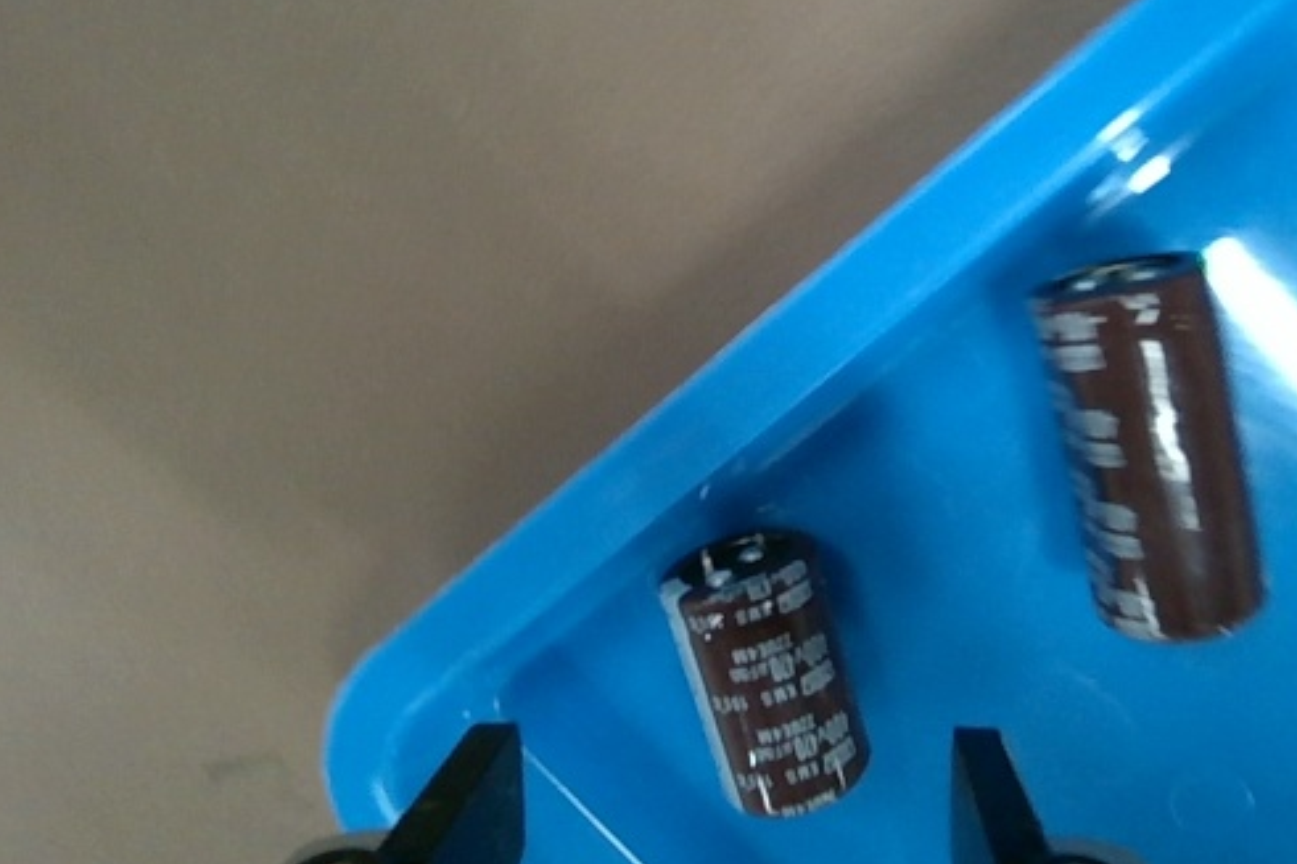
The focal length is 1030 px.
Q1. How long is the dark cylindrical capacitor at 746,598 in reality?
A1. Maybe 2.0 inches.

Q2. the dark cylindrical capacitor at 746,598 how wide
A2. I'd say 1.0 inches.

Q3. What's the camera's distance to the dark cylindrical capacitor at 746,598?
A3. About 6.9 inches.

